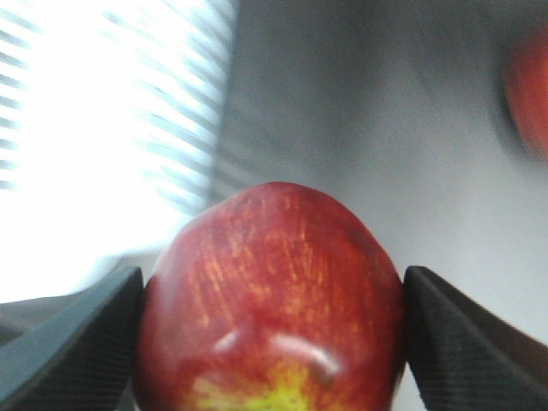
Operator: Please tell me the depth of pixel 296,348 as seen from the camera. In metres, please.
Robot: Roughly 0.088 metres from the viewpoint.
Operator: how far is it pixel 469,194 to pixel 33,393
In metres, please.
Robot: Estimated: 0.302 metres.
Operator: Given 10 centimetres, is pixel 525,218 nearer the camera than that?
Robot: No
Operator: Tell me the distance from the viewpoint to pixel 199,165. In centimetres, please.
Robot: I'd estimate 34.8 centimetres.
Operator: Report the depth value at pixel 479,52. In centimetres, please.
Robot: Somewhere near 32.4 centimetres.
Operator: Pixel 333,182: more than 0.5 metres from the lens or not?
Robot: No
